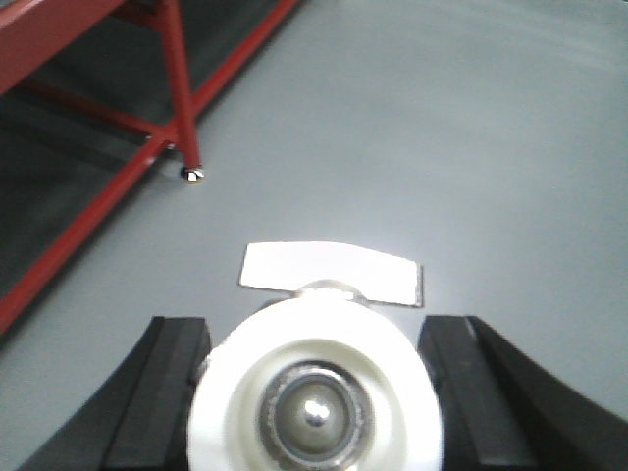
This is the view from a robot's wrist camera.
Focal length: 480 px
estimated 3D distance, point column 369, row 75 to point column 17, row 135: 1.25 m.
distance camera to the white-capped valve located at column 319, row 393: 0.10 m.
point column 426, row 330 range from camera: 0.12 m.
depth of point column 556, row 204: 1.57 m.
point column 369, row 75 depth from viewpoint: 1.88 m.
